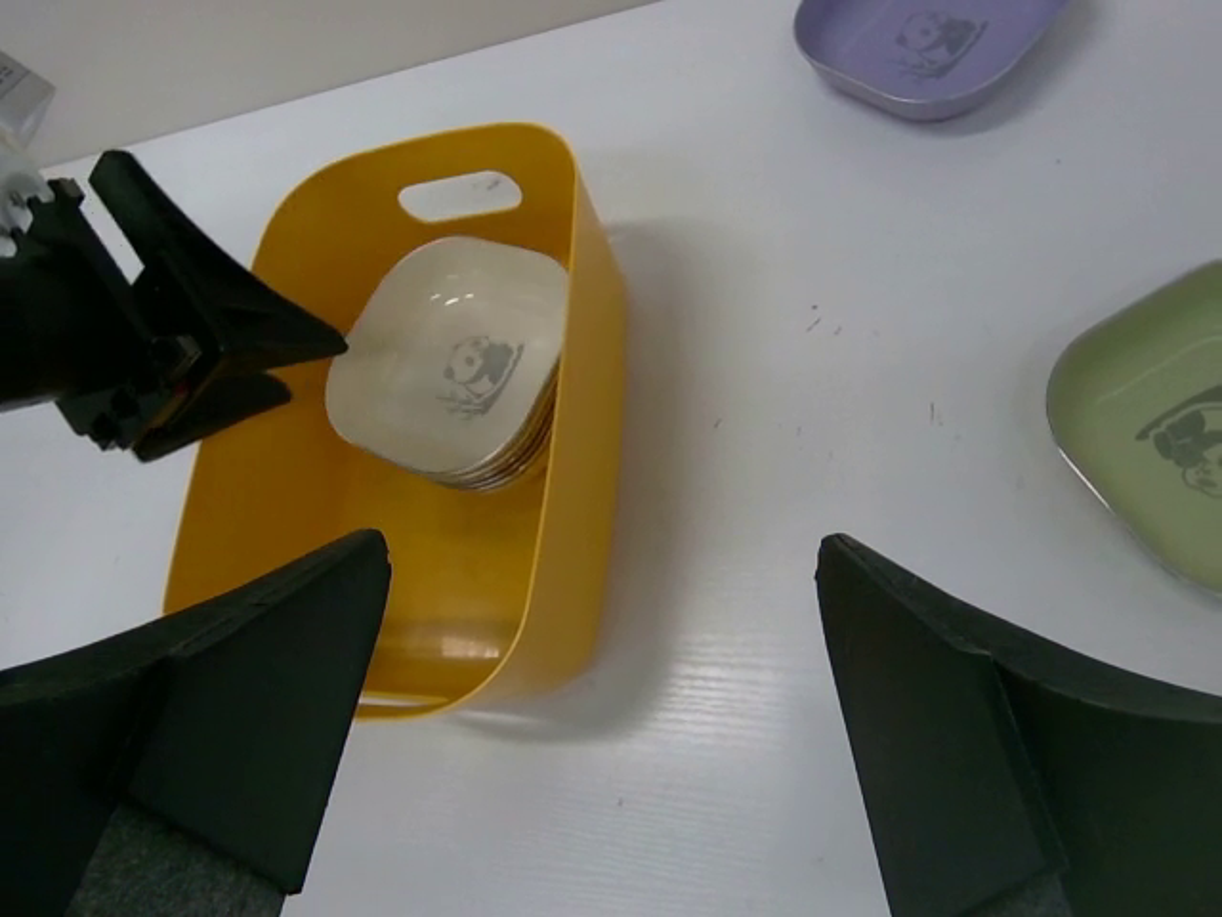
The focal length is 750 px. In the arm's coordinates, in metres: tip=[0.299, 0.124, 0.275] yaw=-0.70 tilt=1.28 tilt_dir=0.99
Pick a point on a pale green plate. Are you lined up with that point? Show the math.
Pale green plate: at (1146, 409)
Spot straight below the gripper: (800, 677)
Offset right in the picture ≈ 0.176 m
Offset up in the picture ≈ 0.120 m
Picture right, in the arm's axes = (cos(yaw), sin(yaw)) = (cos(-0.70), sin(-0.70)) = (0.765, -0.644)
Picture up, in the arm's axes = (-sin(yaw), cos(yaw)) = (0.644, 0.765)
Move = offset right × picture right + offset up × picture up = 0.176 × (0.765, -0.644) + 0.120 × (0.644, 0.765) = (0.212, -0.022) m
New position = tip + move = (0.299, 0.124) + (0.212, -0.022) = (0.511, 0.102) m
Distance to move = √(0.212² + (-0.022)²) = 0.213 m
Lined up (within 0.02 m)? 0.213 ≥ 0.02, so no
